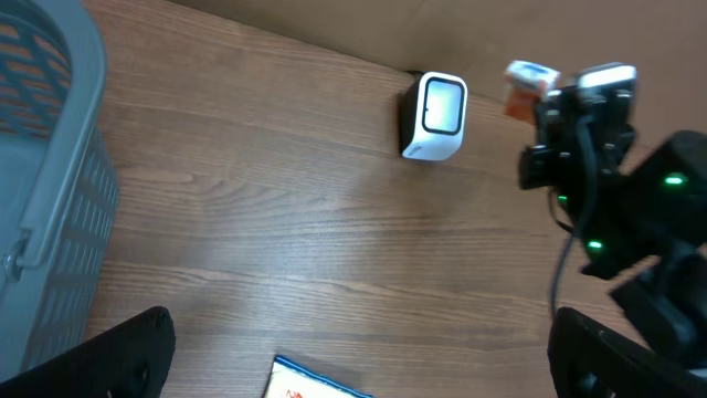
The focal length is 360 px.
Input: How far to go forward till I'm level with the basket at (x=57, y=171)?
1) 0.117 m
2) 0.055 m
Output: 1
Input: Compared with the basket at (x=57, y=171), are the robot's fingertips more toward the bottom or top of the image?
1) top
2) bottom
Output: 2
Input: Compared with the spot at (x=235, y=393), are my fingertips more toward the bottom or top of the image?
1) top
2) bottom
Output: 1
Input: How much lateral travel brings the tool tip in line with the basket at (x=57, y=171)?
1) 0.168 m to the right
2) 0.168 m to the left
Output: 2
